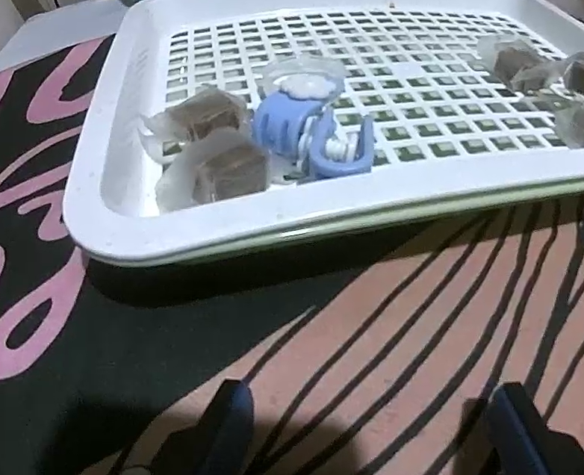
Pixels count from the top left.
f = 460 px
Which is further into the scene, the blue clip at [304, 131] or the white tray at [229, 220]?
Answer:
blue clip
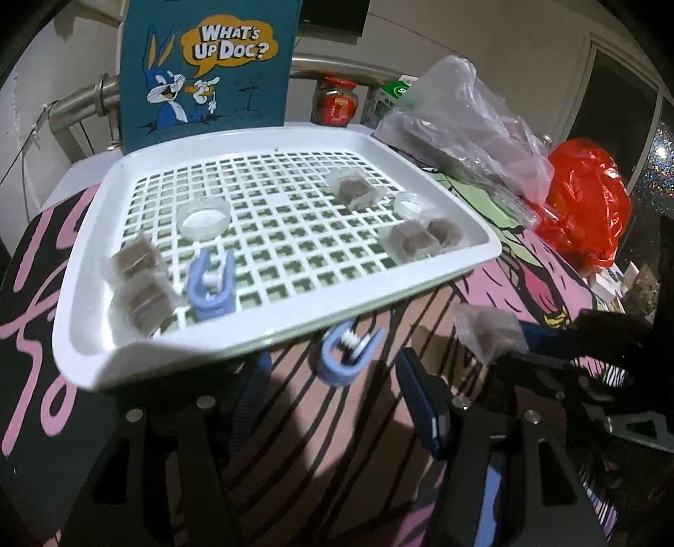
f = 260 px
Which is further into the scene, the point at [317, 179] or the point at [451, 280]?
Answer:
point at [317, 179]
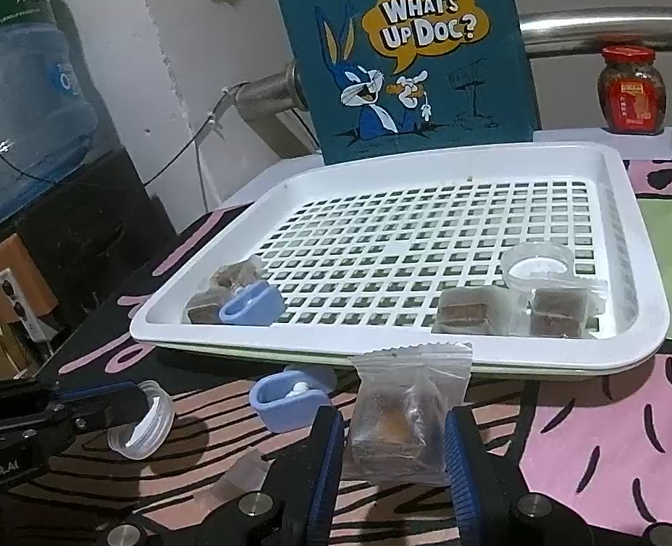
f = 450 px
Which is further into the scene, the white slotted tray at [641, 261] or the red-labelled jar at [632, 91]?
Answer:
red-labelled jar
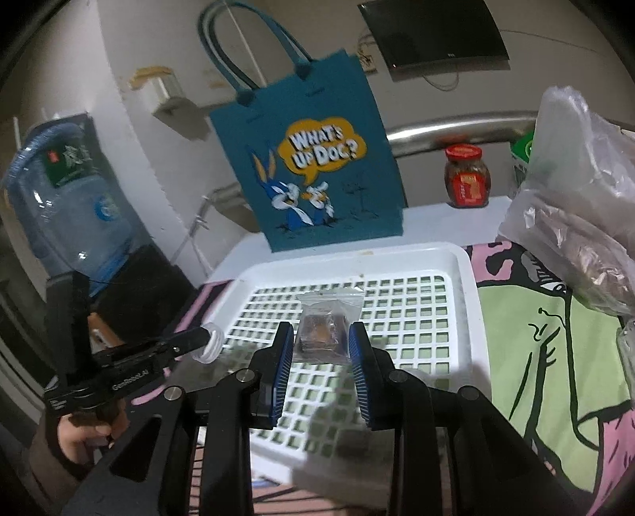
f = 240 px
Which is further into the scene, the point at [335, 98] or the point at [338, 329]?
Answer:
point at [335, 98]
